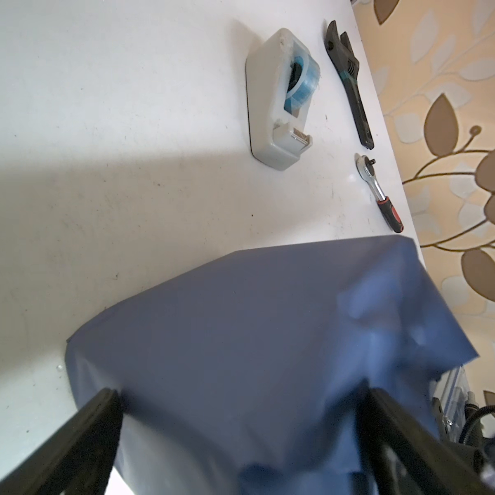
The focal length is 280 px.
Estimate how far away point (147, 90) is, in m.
0.212
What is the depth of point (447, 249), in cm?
59.7
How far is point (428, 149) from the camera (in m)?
0.582
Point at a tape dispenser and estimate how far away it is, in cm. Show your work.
Location: (283, 73)
Edges: (247, 101), (311, 97)
Apparent span = sqrt((311 - 247)^2 + (101 - 97)^2) = 64 px
True span: about 6.3 cm
Depth = focal length * true span / apparent span = 280 * 6.3 / 64 = 27.6 cm
